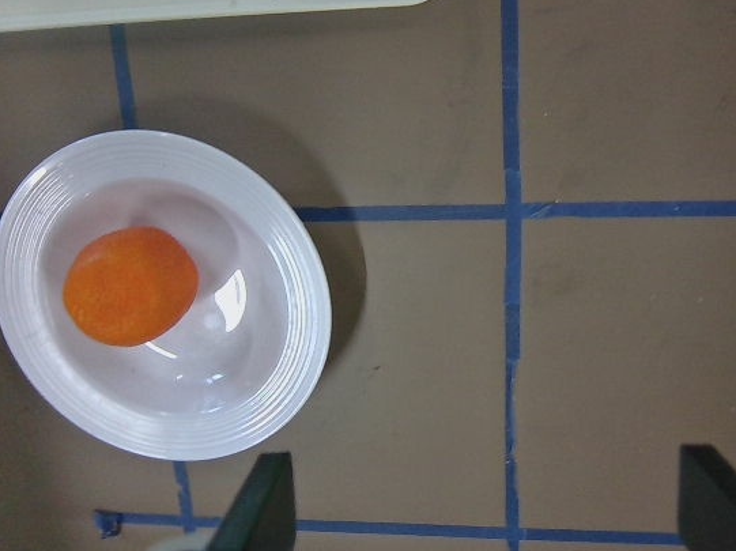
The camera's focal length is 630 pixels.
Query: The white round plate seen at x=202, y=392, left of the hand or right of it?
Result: Left.
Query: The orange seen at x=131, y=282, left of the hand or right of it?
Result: Left.
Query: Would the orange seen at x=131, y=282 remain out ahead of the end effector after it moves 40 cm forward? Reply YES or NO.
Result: NO.
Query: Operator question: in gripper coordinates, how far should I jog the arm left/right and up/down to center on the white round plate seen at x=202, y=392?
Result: Left by 17.4 cm; down by 7.5 cm.
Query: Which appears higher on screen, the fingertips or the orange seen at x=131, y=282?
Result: The orange seen at x=131, y=282.
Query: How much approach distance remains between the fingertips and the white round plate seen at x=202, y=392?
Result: About 26.9 cm.
